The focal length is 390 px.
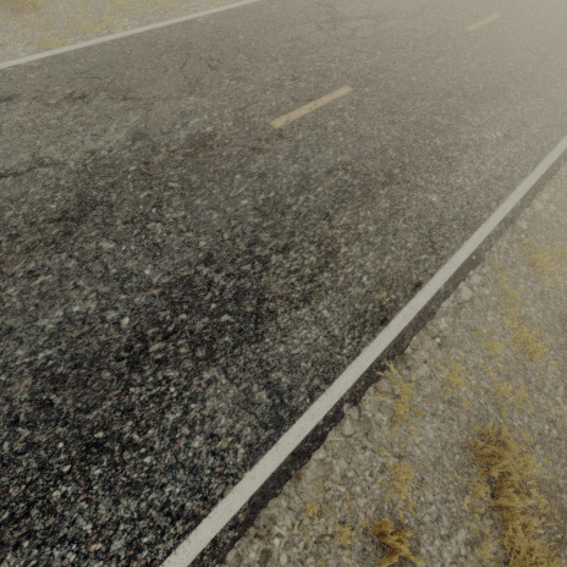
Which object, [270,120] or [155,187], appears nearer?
[155,187]

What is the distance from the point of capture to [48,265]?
435 cm

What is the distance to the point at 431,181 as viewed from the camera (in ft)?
22.8

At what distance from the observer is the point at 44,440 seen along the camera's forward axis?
3.64m

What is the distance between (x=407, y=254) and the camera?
19.7 ft

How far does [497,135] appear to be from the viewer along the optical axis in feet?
26.8

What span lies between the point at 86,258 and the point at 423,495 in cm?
465

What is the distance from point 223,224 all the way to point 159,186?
1.08m

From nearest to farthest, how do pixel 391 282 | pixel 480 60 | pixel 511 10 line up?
1. pixel 391 282
2. pixel 480 60
3. pixel 511 10

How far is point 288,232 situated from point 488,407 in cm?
335

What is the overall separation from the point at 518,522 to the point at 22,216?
653 cm

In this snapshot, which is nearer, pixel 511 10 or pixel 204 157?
pixel 204 157

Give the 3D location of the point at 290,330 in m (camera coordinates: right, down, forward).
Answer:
(0.06, 0.55, 4.90)

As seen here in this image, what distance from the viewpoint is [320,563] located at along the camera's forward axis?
13.4 ft

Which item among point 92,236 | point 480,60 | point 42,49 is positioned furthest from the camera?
point 480,60

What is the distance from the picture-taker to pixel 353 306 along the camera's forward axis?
534 centimetres

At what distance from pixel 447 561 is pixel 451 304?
3.04 meters

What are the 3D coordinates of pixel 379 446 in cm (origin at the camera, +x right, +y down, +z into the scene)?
(104, 179, 472)

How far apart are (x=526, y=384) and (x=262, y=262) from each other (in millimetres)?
3857

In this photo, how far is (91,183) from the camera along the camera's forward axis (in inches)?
198

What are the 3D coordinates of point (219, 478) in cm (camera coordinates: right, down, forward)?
(-65, 189, 400)

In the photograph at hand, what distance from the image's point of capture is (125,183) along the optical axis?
517 cm
